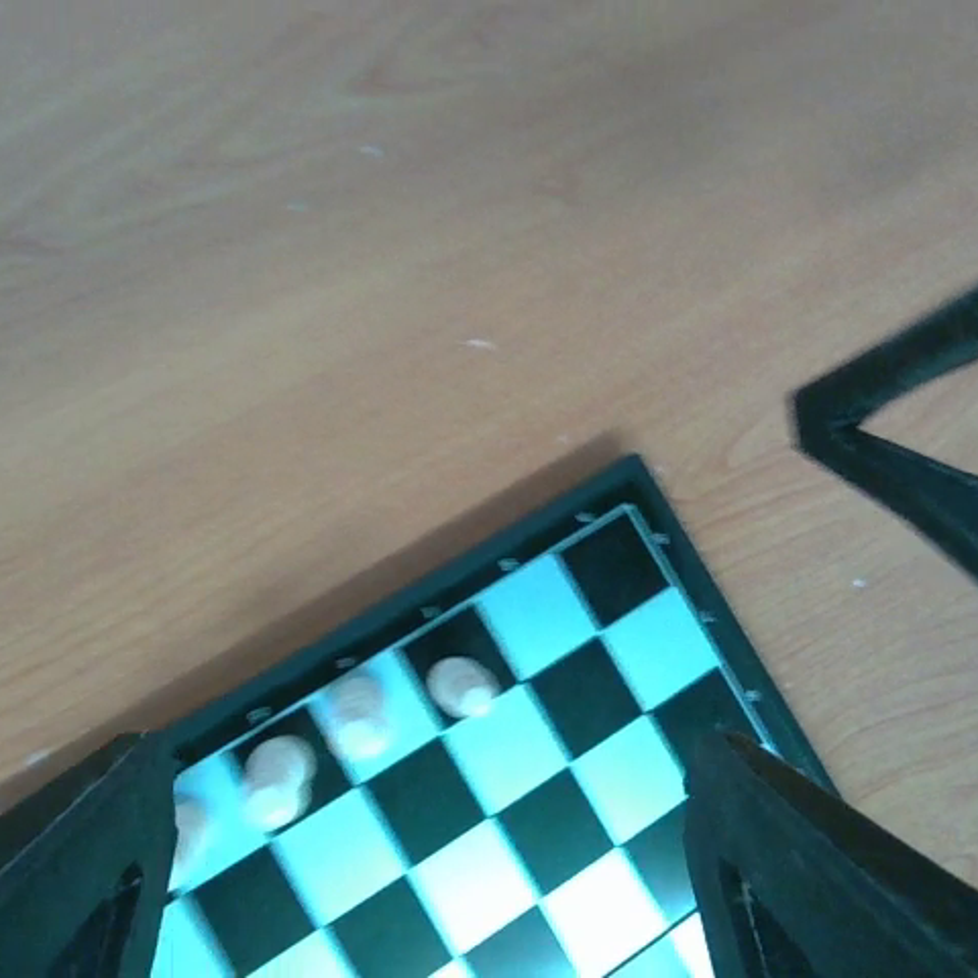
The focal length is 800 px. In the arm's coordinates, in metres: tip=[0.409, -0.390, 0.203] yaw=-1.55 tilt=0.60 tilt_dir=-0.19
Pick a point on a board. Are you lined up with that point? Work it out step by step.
Board: pixel (508, 844)
Where the gripper would land if lowered straight down: (360, 676)
Error right in the image ≈ 0.049 m
Error up in the image ≈ -0.055 m
Image right, in the arm's axes = (cos(yaw), sin(yaw)) = (cos(-1.55), sin(-1.55)) = (0.021, -1.000)
Image up, in the arm's axes = (-sin(yaw), cos(yaw)) = (1.000, 0.021)
Move = error right × image right + error up × image up = 0.049 × (0.021, -1.000) + (-0.055) × (1.000, 0.021) = (-0.054, -0.050) m
New position = tip + move = (0.409, -0.390) + (-0.054, -0.050) = (0.355, -0.440) m
Distance to move = √((-0.054)² + (-0.050)²) = 0.074 m
Lined up (within 0.02 m)? 0.074 ≥ 0.02, so no
